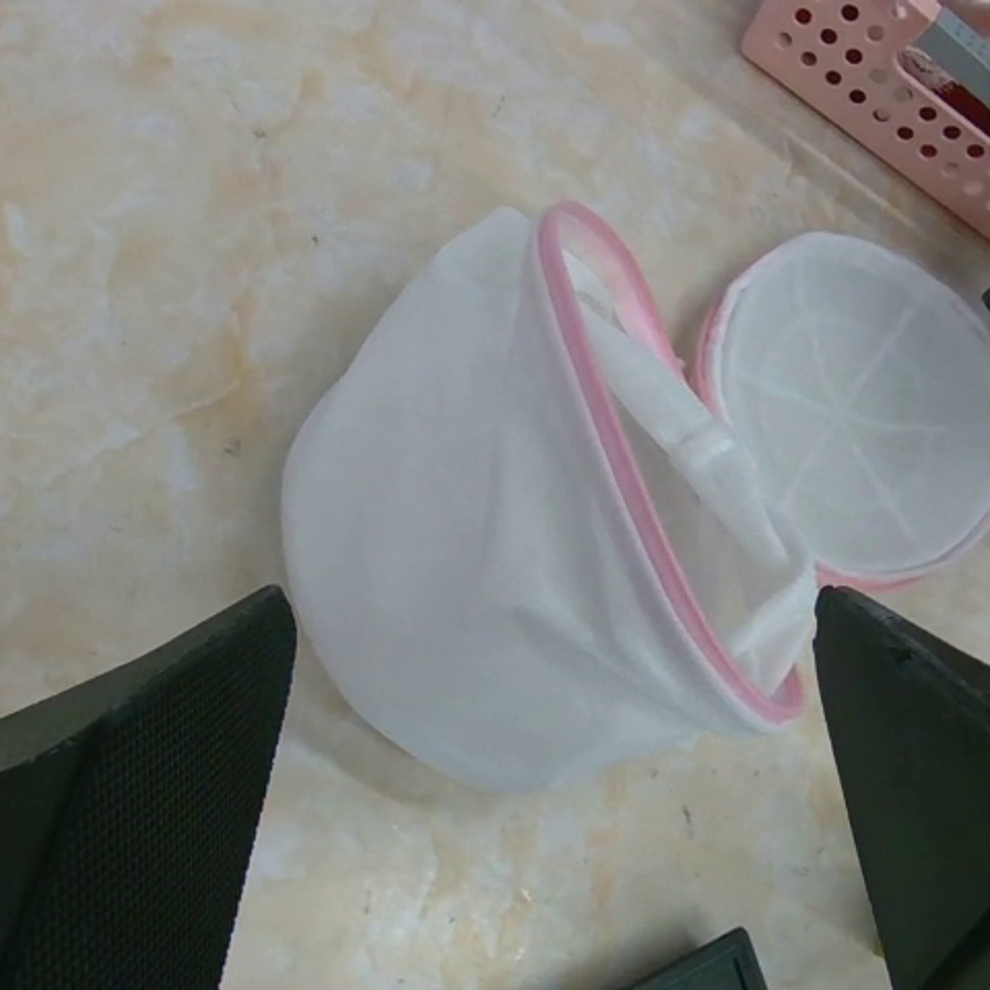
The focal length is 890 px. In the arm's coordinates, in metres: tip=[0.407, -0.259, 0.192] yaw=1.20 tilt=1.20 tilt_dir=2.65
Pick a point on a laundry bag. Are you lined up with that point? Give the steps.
Laundry bag: at (549, 568)
Where the gripper would land, going straight down: (446, 676)
Gap right in the image ≈ 0.017 m
Gap up in the image ≈ 0.022 m
Image right, in the arm's axes = (cos(yaw), sin(yaw)) = (cos(1.20), sin(1.20)) = (0.362, 0.932)
Image up, in the arm's axes = (-sin(yaw), cos(yaw)) = (-0.932, 0.362)
Move = gap right × image right + gap up × image up = 0.017 × (0.362, 0.932) + 0.022 × (-0.932, 0.362) = (-0.014, 0.024) m
Target = tip + move = (0.407, -0.259) + (-0.014, 0.024) = (0.393, -0.235) m
Length of the move = √((-0.014)² + 0.024²) = 0.028 m
Lined up (within 0.02 m)? 0.028 ≥ 0.02, so no
